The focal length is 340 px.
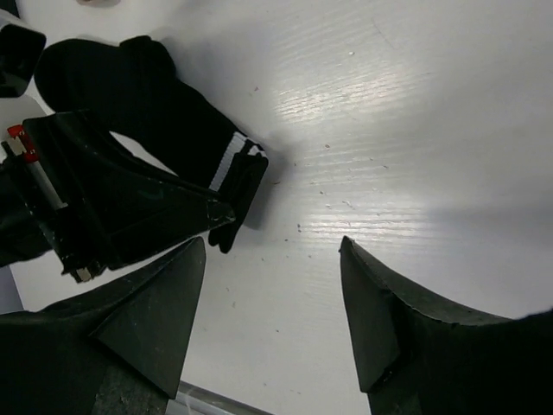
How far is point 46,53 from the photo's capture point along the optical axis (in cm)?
32.4

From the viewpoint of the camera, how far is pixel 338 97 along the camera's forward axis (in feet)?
0.685

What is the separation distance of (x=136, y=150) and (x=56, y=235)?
6.00 inches

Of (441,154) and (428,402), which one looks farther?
(441,154)

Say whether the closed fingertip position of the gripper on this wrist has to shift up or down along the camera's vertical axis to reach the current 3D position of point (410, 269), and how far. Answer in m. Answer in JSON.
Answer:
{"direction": "down", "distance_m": 0.021}

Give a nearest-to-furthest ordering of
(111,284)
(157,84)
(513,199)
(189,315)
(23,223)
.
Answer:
(111,284), (189,315), (513,199), (23,223), (157,84)

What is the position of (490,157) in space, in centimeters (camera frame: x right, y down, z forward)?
(10.6, -2.5, 17.3)

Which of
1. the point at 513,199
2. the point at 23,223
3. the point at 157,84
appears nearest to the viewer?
the point at 513,199

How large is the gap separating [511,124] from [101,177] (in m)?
0.229

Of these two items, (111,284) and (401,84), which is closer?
(111,284)

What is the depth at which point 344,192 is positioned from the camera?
0.726 feet

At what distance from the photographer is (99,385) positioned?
6.8 cm

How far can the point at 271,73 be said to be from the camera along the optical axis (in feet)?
0.753

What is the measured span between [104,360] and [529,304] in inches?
7.91

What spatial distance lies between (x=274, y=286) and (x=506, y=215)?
0.556 ft

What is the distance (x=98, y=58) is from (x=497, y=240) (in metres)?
0.346

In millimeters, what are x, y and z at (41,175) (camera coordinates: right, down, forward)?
(-135, -17, 186)

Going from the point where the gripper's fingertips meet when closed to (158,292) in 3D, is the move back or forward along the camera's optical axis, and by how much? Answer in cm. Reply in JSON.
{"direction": "back", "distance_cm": 5.1}

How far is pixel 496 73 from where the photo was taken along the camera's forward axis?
163 millimetres

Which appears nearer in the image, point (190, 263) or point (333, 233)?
point (190, 263)

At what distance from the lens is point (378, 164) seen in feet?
0.673

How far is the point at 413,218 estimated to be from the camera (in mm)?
201

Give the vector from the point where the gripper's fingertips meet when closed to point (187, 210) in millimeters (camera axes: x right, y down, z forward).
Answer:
(-59, -15, 78)

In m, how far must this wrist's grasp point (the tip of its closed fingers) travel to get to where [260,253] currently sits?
0.127

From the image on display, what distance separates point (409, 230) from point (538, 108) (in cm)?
8.8

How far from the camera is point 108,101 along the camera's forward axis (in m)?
0.318

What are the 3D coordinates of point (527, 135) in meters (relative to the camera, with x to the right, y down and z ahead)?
(0.118, -0.034, 0.162)
